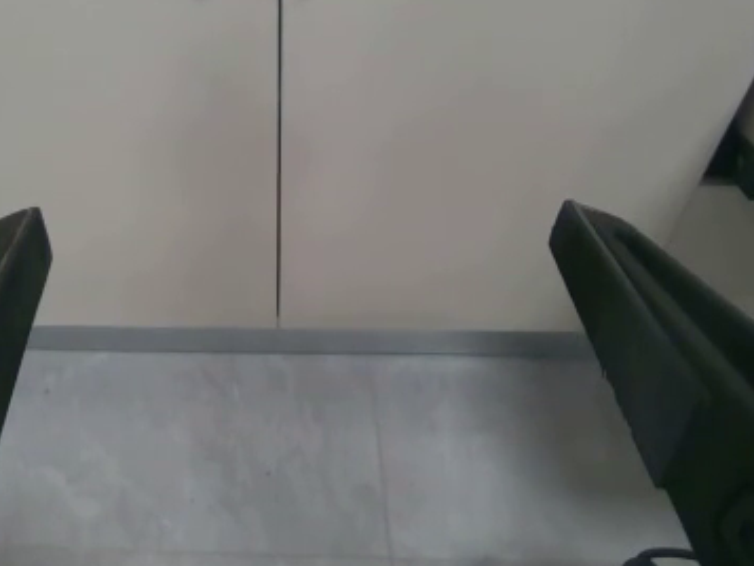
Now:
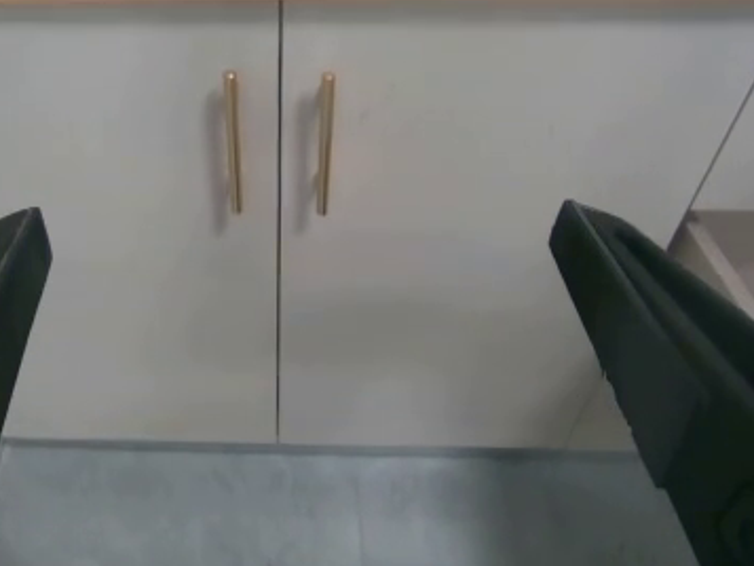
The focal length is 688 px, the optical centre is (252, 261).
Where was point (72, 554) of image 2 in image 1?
[31, 463]
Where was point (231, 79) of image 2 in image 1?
out of view
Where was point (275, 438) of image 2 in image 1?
[275, 320]
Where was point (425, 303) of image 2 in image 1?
[464, 108]
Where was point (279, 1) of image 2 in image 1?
out of view
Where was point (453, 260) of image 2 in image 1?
[502, 38]
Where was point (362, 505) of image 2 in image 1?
[378, 408]
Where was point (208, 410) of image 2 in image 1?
[193, 281]
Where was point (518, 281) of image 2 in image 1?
[583, 72]
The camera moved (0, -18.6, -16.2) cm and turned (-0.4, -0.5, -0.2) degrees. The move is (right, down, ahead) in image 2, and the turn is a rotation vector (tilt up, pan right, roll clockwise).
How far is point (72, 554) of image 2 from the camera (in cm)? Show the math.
In image 1: (31, 463)
Lens distortion: small
Corrected for the turn = (31, 463) rotated by (0.4, 0.5, 0.2) degrees = (37, 456)
Shift in y = 456 - 554 = -98 px
Pixels from centre = 456 - 261 = 195 px
Depth = (focal length * move down - pixels from centre * move ahead) / shift = (688 * (-18.6) - 195 * (-16.2)) / (-98) = (-12796.8 - (-3159)) / (-98) = -9637.8 / (-98) = 98.3 cm
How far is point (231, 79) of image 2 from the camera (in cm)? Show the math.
In image 1: out of view, so can't triangulate
Depth by eye ≈ 56.1 cm
